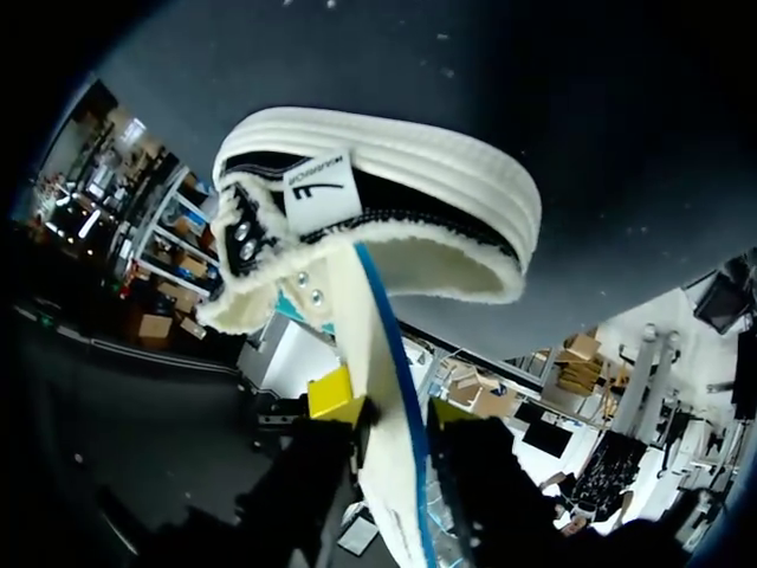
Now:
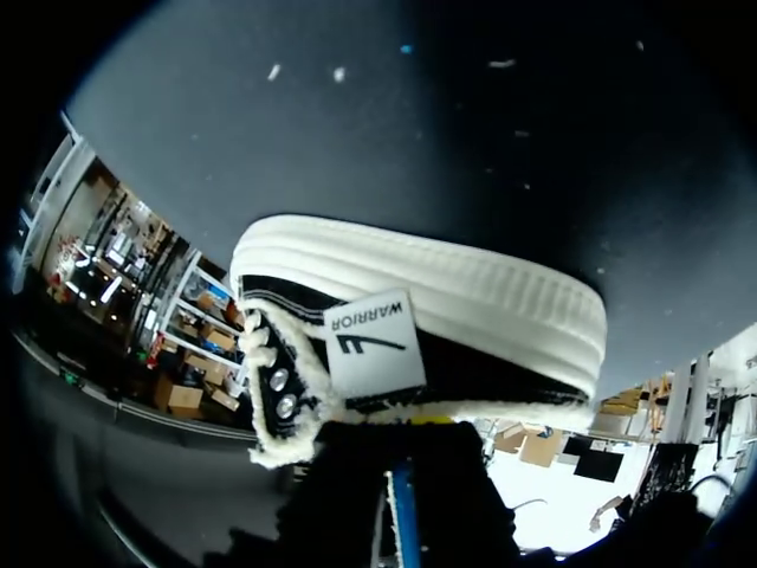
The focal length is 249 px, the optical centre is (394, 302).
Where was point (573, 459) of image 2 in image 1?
[523, 426]
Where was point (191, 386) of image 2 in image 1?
[161, 314]
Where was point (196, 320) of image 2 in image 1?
[171, 246]
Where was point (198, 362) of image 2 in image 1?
[169, 290]
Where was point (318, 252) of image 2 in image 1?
[290, 129]
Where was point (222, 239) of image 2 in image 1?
[209, 143]
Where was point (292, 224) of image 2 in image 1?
[272, 112]
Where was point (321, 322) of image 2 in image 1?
[282, 179]
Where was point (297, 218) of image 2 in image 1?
[277, 109]
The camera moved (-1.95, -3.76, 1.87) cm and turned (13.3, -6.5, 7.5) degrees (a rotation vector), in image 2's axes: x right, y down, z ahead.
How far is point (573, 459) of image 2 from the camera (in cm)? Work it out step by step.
In image 1: (523, 426)
Lens distortion: too large to triangulate
Depth by eye ≈ 196.2 cm
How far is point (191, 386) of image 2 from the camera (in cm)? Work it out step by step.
In image 1: (161, 314)
Lens distortion: too large to triangulate
Depth by eye ≈ 210.6 cm
